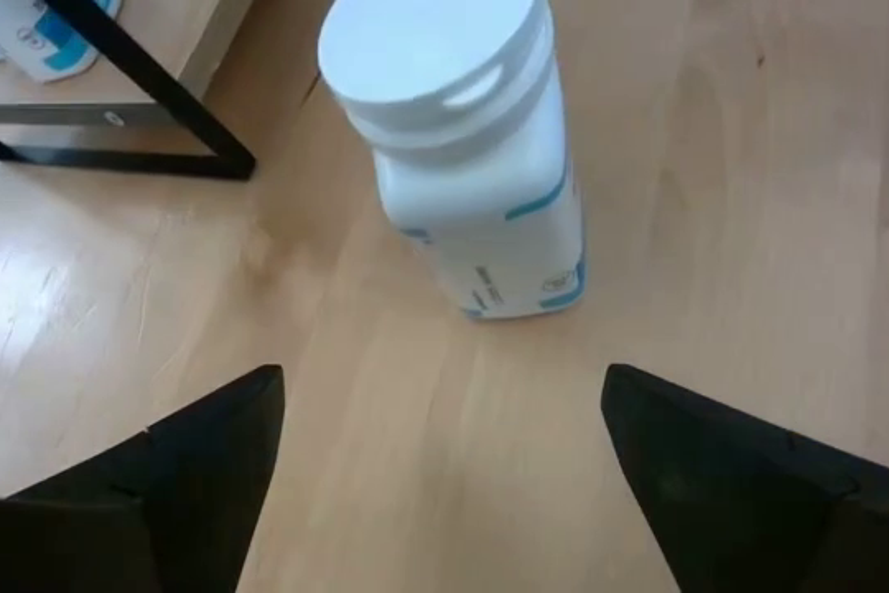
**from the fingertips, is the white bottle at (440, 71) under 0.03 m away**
no

